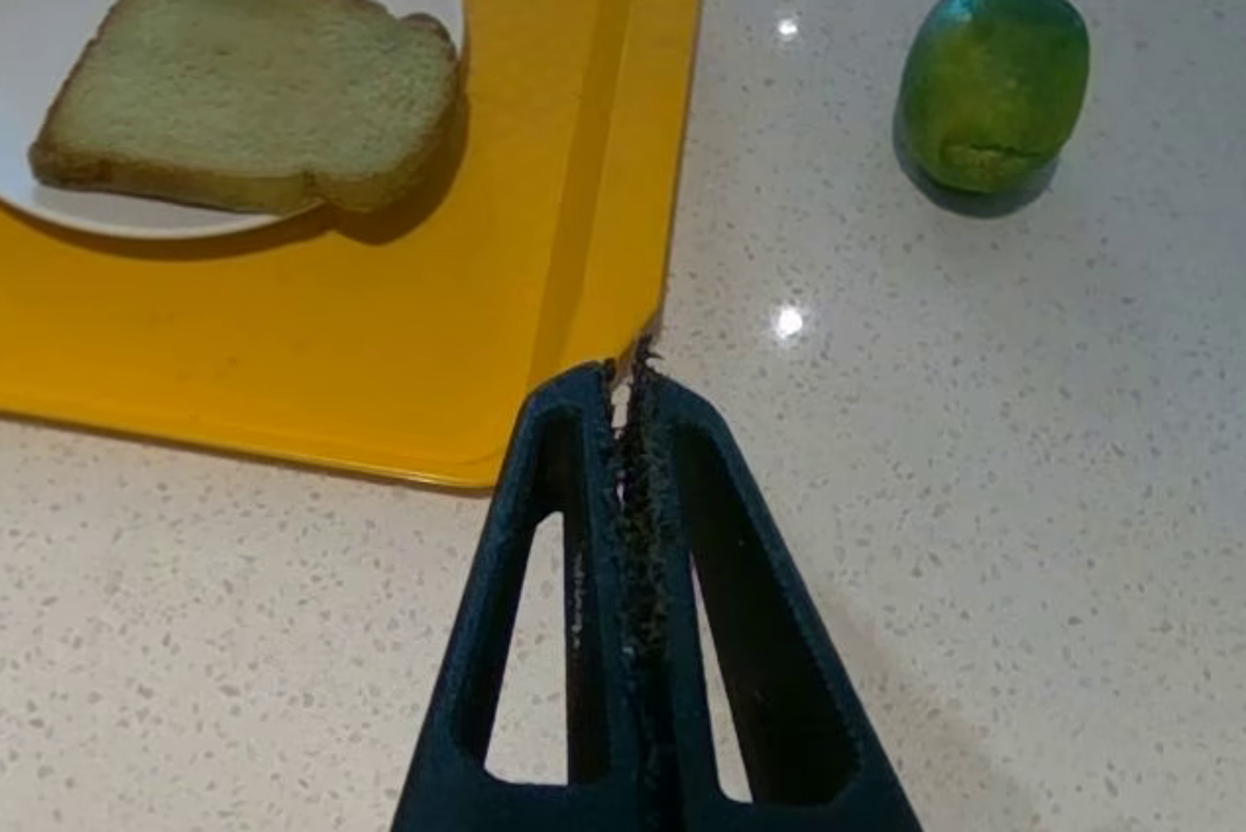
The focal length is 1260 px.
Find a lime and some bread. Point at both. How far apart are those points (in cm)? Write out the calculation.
Lime: pixel (999, 59), depth ~ 42.0 cm
Bread: pixel (256, 99), depth ~ 43.4 cm
Offset in the image plane ~ 25.2 cm
Depth offset = 43.4 - 42.0 = 1.4 cm
Straight-line distance = sqrt(offset in the image plane**2 + depth offset**2) = sqrt(25.2**2 + 1.4**2) = 25.2 cm
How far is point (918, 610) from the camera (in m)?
0.388
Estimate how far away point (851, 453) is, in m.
0.412
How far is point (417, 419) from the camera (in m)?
0.413
